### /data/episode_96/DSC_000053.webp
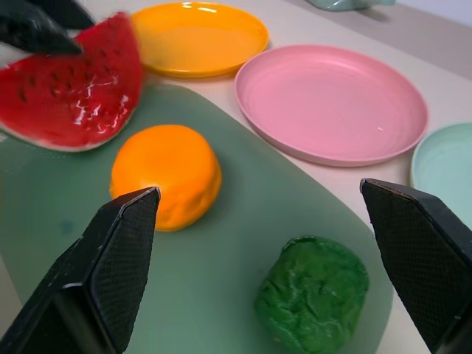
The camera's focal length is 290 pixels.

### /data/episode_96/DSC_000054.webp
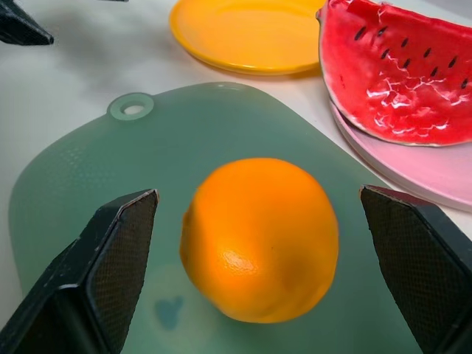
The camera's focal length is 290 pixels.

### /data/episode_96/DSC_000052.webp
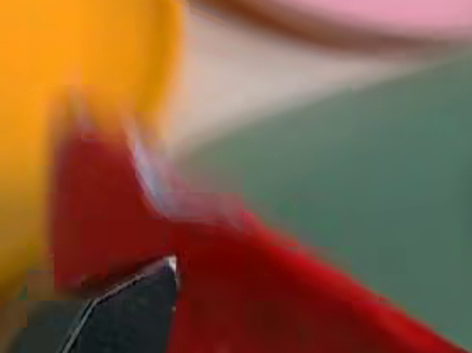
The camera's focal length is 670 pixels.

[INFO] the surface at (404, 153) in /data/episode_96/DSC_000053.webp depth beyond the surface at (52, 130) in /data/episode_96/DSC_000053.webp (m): 0.052
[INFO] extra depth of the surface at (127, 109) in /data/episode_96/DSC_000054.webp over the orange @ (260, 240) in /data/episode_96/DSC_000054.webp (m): 0.139
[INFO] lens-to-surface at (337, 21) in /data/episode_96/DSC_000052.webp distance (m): 0.233
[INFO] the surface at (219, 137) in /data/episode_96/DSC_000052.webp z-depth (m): 0.214
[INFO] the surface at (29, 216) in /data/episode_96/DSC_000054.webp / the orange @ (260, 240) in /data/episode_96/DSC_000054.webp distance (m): 0.154
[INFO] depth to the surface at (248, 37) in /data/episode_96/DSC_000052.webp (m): 0.243
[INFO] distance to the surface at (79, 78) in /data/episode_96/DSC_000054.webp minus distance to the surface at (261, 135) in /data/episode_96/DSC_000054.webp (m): 0.045
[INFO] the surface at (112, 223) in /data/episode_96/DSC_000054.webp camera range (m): 0.069
